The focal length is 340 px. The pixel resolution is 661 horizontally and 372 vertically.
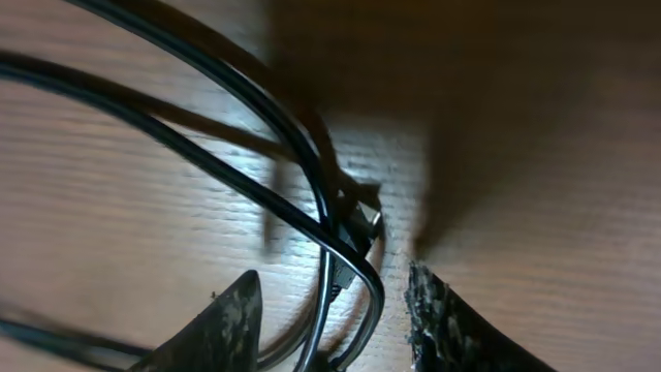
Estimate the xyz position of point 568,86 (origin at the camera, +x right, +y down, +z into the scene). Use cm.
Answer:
(5.1, -2.1, 7.1)

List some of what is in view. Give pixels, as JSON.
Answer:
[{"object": "black strands", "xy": [333, 230]}]

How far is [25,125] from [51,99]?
1.3cm

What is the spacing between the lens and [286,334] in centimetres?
12.7

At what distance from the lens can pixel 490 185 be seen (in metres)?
0.09

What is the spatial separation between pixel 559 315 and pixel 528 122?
2.87 inches

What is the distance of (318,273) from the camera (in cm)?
10.7

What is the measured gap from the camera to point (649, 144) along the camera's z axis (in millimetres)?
76

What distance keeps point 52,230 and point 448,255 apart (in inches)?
4.92

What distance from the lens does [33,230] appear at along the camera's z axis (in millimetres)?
108

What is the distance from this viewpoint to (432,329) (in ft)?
0.29

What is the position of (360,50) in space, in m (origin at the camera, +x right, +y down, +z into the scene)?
(0.007, -0.028, 0.070)

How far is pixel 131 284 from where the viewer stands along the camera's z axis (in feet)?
0.39

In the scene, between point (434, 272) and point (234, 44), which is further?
point (434, 272)

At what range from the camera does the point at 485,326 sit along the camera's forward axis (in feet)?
0.22

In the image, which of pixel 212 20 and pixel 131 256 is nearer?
pixel 212 20
